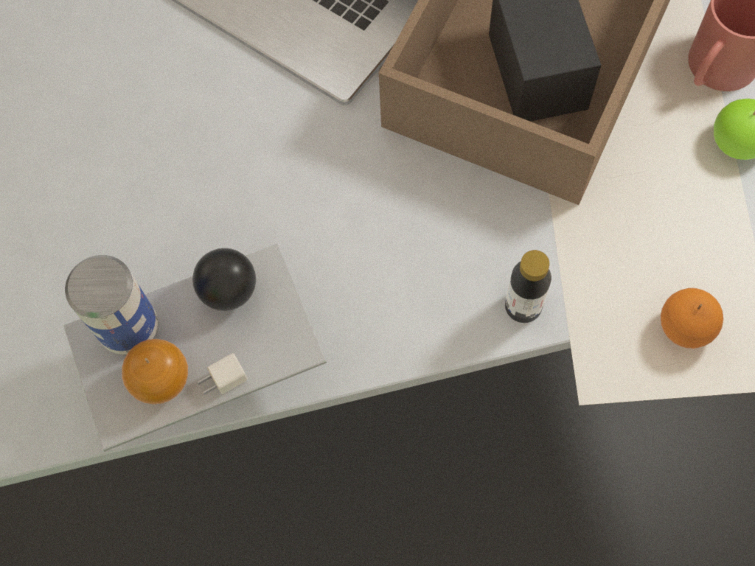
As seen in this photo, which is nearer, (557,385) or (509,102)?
(509,102)

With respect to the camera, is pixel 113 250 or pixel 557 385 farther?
pixel 557 385

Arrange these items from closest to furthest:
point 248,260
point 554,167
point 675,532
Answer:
point 248,260 → point 554,167 → point 675,532

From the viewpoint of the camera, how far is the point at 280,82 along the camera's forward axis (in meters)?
1.353

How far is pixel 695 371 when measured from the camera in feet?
3.923

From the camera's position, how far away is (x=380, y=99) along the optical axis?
4.149 feet

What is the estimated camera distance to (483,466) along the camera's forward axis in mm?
1882

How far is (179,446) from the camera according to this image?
191.1 cm

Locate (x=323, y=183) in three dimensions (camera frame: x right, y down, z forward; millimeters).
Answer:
(-66, -121, 1298)

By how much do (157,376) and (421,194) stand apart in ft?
1.320

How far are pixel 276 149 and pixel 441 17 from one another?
0.868ft

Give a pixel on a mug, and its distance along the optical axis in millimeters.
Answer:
(724, 47), 1256 millimeters

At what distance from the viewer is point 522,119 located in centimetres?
118.5

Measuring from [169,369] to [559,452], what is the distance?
3.253ft

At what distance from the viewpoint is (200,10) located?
1382mm

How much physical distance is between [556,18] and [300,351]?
1.626 ft

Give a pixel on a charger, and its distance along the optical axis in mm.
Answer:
(225, 374), 1105 mm

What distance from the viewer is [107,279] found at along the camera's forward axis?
3.418ft

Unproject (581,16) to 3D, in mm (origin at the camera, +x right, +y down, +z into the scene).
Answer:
(239, -312, 1255)
